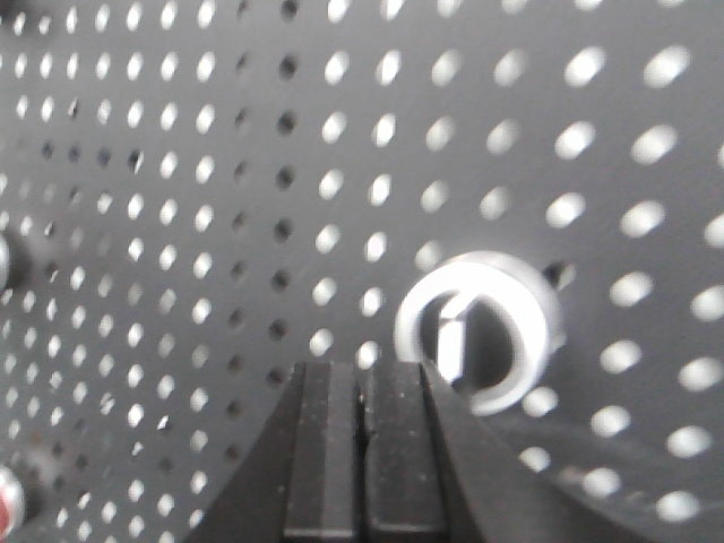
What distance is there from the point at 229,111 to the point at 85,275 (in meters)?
0.093

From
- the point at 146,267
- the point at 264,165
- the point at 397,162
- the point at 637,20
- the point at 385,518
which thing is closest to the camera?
the point at 385,518

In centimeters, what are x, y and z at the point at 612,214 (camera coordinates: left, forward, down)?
(-6.1, 13.7, -1.0)

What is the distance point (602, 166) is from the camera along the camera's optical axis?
13.7 cm

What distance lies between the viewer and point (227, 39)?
0.179m

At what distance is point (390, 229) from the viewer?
16.3 cm

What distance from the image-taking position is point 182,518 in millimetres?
210

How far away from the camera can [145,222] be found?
0.206 metres

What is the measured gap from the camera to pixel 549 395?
146 millimetres

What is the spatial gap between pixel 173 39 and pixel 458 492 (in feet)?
0.566

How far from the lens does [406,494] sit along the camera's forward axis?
7.7 centimetres

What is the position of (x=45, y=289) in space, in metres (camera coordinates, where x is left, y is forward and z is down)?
(0.128, 0.230, 0.014)

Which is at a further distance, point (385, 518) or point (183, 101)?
point (183, 101)

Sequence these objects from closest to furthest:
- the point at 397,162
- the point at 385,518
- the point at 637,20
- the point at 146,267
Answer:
the point at 385,518 < the point at 637,20 < the point at 397,162 < the point at 146,267

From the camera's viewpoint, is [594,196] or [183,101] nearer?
[594,196]

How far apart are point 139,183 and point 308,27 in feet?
0.283

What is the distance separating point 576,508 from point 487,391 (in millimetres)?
75

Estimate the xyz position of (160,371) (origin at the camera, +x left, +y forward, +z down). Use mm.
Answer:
(75, 211, 44)

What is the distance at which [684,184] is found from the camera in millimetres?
130

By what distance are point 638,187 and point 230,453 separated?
0.508 ft

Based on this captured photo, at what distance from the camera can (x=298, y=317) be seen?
0.180 meters

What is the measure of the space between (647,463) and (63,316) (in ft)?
0.687

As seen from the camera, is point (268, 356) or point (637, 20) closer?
point (637, 20)
